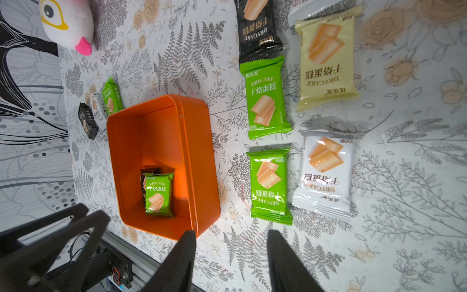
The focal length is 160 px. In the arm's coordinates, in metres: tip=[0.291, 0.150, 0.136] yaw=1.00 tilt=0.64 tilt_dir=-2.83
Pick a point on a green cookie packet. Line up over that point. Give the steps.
Green cookie packet: at (268, 162)
Going straight down, the gripper lands at: (278, 188)
Error right in the image ~ -0.012 m
Error up in the image ~ 0.027 m
Image right, in the arm's axes = (cos(yaw), sin(yaw)) = (cos(1.00), sin(1.00)) = (0.540, 0.841)
Image up, in the arm's axes = (-sin(yaw), cos(yaw)) = (-0.841, 0.540)
Move = error right * image right + error up * image up = -0.012 * (0.540, 0.841) + 0.027 * (-0.841, 0.540) = (-0.029, 0.004) m
New position = tip + move = (0.291, 0.150) + (-0.029, 0.004) = (0.262, 0.154) m
Distance to move = sqrt((-0.029)**2 + 0.004**2) = 0.029 m
Already lined up (within 0.02 m)? 0.029 >= 0.02, so no
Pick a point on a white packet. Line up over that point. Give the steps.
White packet: at (321, 194)
Going straight down, the gripper lands at: (278, 188)
Error right in the image ~ 0.043 m
Error up in the image ~ 0.000 m
Image right, in the arm's axes = (cos(yaw), sin(yaw)) = (cos(1.00), sin(1.00)) = (0.540, 0.841)
Image up, in the arm's axes = (-sin(yaw), cos(yaw)) = (-0.841, 0.540)
Move = error right * image right + error up * image up = 0.043 * (0.540, 0.841) + 0.000 * (-0.841, 0.540) = (0.023, 0.036) m
New position = tip + move = (0.291, 0.150) + (0.023, 0.036) = (0.314, 0.186) m
Distance to move = sqrt(0.023**2 + 0.036**2) = 0.043 m
Already lined up (within 0.02 m)? 0.043 >= 0.02, so no
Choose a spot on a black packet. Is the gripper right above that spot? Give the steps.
Black packet: at (260, 41)
Going straight down, the gripper lands at: (278, 188)
Error right in the image ~ -0.021 m
Error up in the image ~ 0.152 m
Image right, in the arm's axes = (cos(yaw), sin(yaw)) = (cos(1.00), sin(1.00)) = (0.540, 0.841)
Image up, in the arm's axes = (-sin(yaw), cos(yaw)) = (-0.841, 0.540)
Move = error right * image right + error up * image up = -0.021 * (0.540, 0.841) + 0.152 * (-0.841, 0.540) = (-0.139, 0.064) m
New position = tip + move = (0.291, 0.150) + (-0.139, 0.064) = (0.152, 0.214) m
Distance to move = sqrt((-0.139)**2 + 0.064**2) = 0.153 m
Lined up (within 0.02 m)? 0.153 >= 0.02, so no
